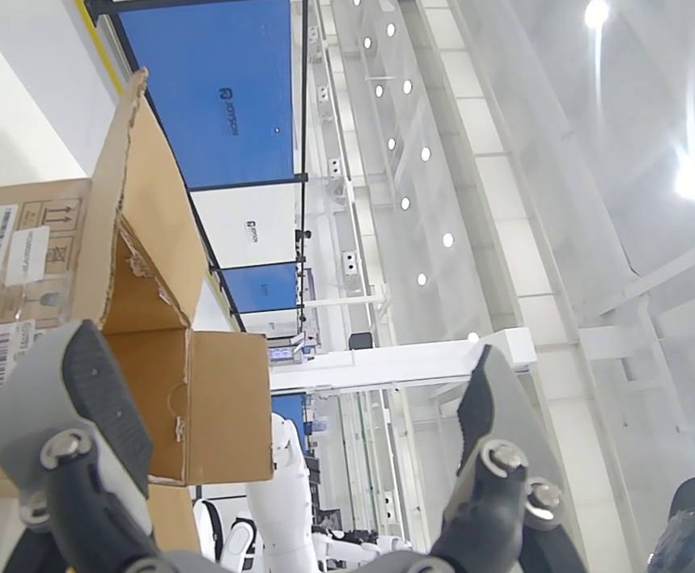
Query: What depth does the camera see the point at (11, 254) at (metres)? Digits only.
Result: 0.26
Query: Along the optical axis, what's the offset from the point at (250, 126) to the point at (378, 286) (metres)? Digits only.
Result: 4.17
Query: From the camera, how far is the point at (437, 364) (metres)? Digits only.
Result: 5.65
Query: The point at (257, 164) is how far from the camera (metres)? Digits only.
Result: 3.12
Query: please estimate depth for the point at (364, 418)
Give it in metres. Digits only.
Result: 7.06
Query: distance camera the point at (434, 22)
Give it in metres. Digits only.
Result: 6.04
Query: Tell me how far it is between the point at (364, 418) and the point at (11, 254). Give it in metres. Digits only.
Result: 7.26
